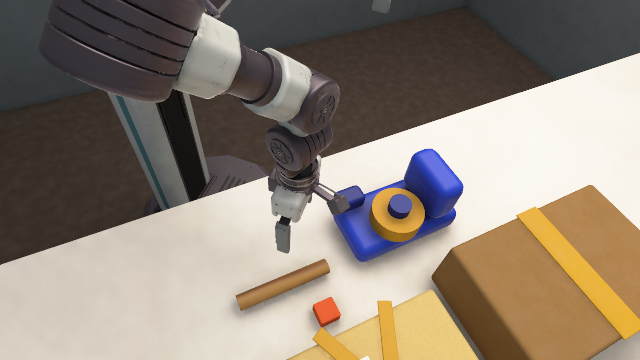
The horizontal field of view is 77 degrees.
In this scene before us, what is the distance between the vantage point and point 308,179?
59.4 cm

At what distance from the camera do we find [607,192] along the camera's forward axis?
96.3 cm

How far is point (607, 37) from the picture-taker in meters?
2.095

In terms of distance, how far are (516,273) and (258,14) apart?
1984 millimetres

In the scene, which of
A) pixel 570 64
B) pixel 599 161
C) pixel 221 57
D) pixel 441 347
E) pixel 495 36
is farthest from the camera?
pixel 495 36

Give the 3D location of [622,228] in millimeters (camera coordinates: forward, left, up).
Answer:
(746, -563, -90)

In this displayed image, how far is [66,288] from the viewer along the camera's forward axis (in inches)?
29.02

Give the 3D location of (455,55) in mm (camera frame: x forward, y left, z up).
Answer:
(2528, -855, 786)

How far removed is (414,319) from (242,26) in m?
2.019

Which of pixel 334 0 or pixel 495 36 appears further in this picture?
pixel 495 36

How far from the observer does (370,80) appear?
232.5 cm

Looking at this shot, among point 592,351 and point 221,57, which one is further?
point 592,351

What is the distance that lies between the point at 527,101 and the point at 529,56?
168.5 cm

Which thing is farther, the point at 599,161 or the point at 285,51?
the point at 285,51

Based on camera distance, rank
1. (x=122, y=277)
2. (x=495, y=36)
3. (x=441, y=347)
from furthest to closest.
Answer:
(x=495, y=36), (x=122, y=277), (x=441, y=347)

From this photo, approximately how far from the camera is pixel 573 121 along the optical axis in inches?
43.53

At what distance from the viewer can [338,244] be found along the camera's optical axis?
0.830 metres

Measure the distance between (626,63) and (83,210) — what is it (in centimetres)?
208.6

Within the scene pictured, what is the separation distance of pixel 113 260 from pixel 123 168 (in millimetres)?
1188

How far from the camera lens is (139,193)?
5.774 ft

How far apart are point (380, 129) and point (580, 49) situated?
48.86 inches

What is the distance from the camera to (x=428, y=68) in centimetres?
243.0

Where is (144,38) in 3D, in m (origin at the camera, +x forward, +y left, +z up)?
(0.282, 0.124, 0.100)
